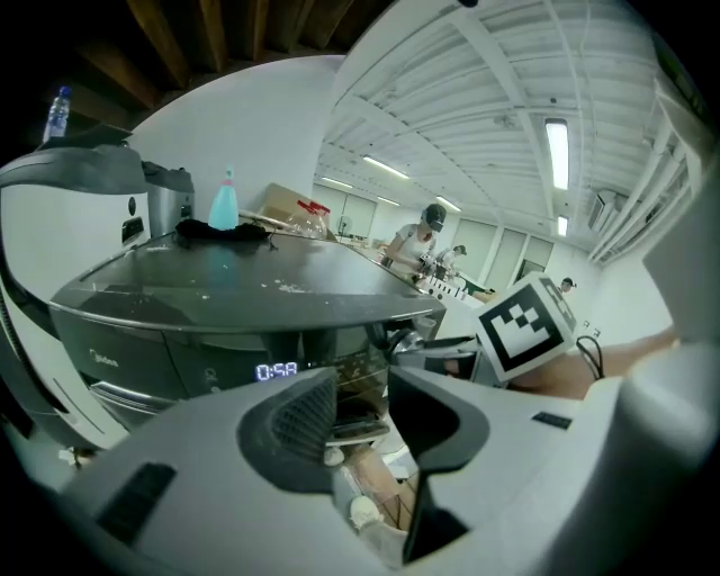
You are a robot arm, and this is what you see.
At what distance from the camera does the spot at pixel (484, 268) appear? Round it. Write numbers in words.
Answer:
one hundred eighty-seven inches
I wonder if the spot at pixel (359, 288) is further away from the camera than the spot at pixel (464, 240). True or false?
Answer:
false
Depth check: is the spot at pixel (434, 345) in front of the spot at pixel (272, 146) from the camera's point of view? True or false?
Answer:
true
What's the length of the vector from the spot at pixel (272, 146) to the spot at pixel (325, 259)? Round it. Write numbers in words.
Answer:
fifty-five inches
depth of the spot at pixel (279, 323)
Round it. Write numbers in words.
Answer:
six inches
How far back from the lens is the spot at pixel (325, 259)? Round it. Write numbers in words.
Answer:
sixteen inches
